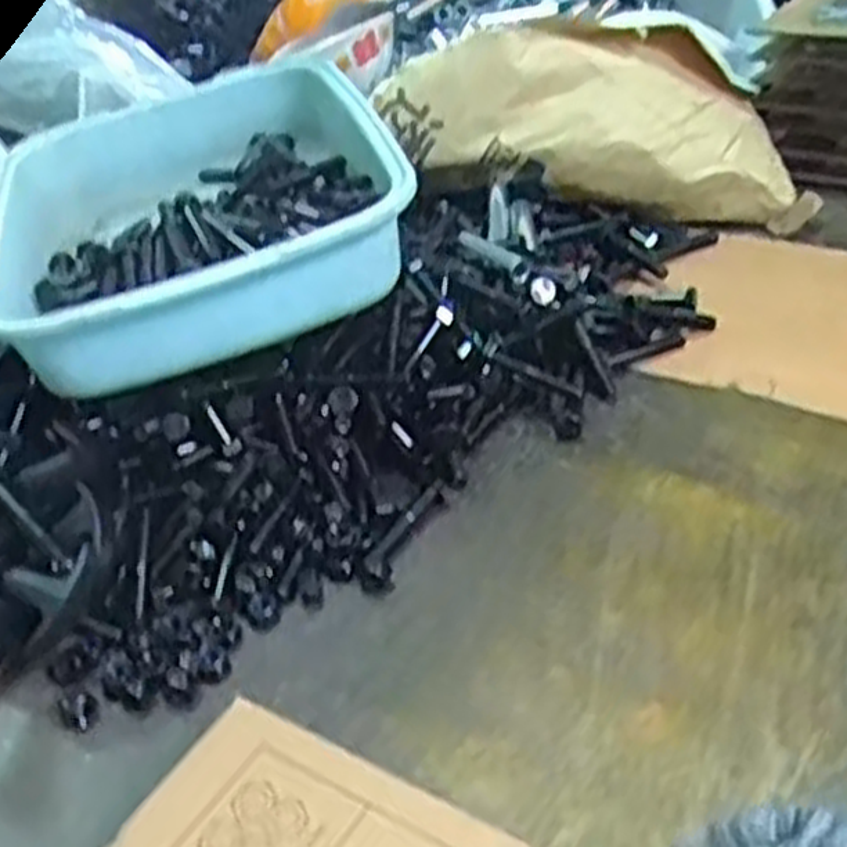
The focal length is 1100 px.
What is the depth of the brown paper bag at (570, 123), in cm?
77.6
